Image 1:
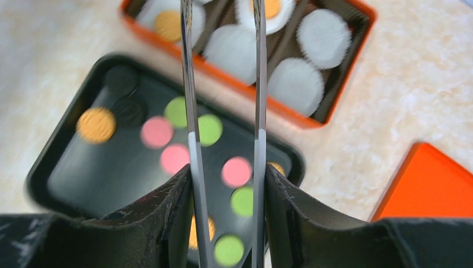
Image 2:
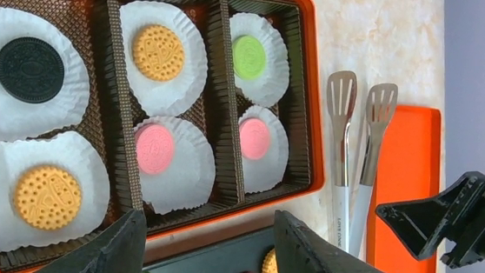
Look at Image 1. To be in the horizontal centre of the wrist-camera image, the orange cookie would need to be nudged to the right.
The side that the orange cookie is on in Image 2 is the left.
